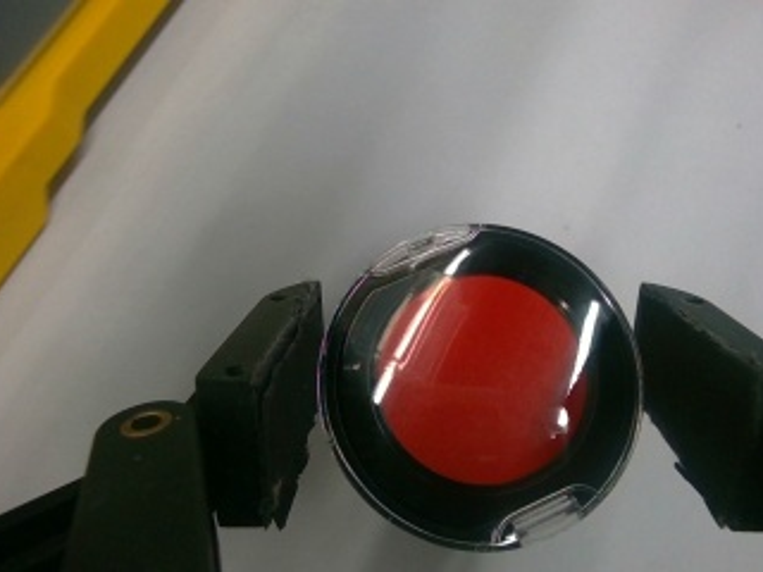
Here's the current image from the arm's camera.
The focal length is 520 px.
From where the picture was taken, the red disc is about 8 cm away.
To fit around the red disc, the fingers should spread 3 cm.
